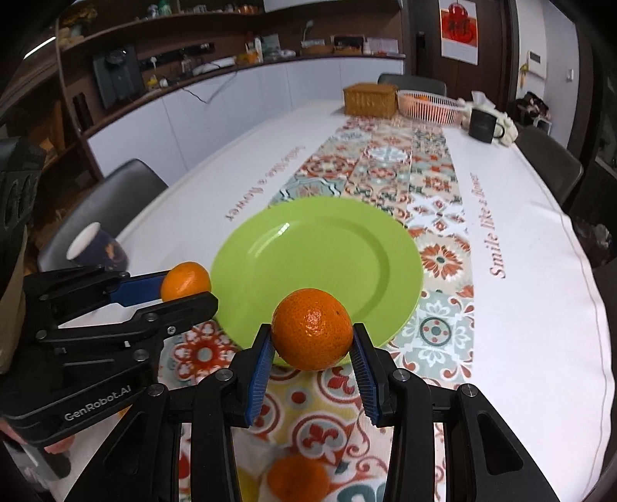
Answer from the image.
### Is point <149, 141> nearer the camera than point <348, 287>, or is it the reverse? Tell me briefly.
The nearer one is point <348, 287>.

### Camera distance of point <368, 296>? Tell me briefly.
Close to 219 mm.

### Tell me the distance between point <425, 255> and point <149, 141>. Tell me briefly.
Estimated: 1085 mm.

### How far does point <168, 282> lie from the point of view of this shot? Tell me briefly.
Estimated at 130 mm.

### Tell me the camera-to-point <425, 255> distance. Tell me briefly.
Its depth is about 253 mm.

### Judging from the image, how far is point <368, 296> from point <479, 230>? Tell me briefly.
I get 203 mm.

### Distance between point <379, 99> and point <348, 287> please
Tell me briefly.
Estimated: 660 mm.

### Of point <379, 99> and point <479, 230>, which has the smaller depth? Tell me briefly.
Going with point <479, 230>.

